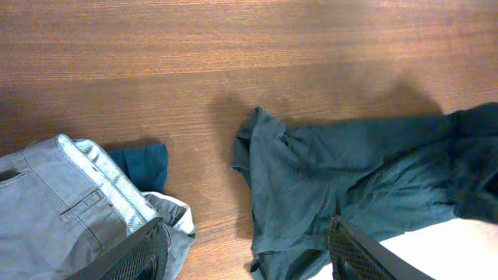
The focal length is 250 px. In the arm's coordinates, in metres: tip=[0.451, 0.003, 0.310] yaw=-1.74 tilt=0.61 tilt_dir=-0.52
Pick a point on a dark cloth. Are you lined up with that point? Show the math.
Dark cloth: pixel (142, 160)
Where the gripper would land if lowered vertically: (202, 183)
Offset right in the picture ≈ -0.087 m
Offset up in the picture ≈ 0.035 m
Picture right, in the arm's axes = (cos(yaw), sin(yaw)) = (cos(-1.74), sin(-1.74)) = (-0.168, -0.986)
Picture up, in the arm's axes = (-sin(yaw), cos(yaw)) = (0.986, -0.168)
Move = offset right × picture right + offset up × picture up = -0.087 × (-0.168, -0.986) + 0.035 × (0.986, -0.168) = (0.049, 0.080) m
New position = tip + move = (0.451, 0.003) + (0.049, 0.080) = (0.500, 0.083) m
Length of the move = √(0.049² + 0.080²) = 0.094 m
Lined up (within 0.02 m)? 0.094 ≥ 0.02, so no
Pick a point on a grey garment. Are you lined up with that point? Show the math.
Grey garment: pixel (75, 206)
Where the gripper would land if lowered vertically: (202, 183)
Offset right in the picture ≈ -0.147 m
Offset up in the picture ≈ -0.021 m
Picture right, in the arm's axes = (cos(yaw), sin(yaw)) = (cos(-1.74), sin(-1.74)) = (-0.168, -0.986)
Picture up, in the arm's axes = (-sin(yaw), cos(yaw)) = (0.986, -0.168)
Move = offset right × picture right + offset up × picture up = -0.147 × (-0.168, -0.986) + (-0.021) × (0.986, -0.168) = (0.004, 0.148) m
New position = tip + move = (0.451, 0.003) + (0.004, 0.148) = (0.455, 0.151) m
Length of the move = √(0.004² + 0.148²) = 0.148 m
Lined up (within 0.02 m)? 0.148 ≥ 0.02, so no
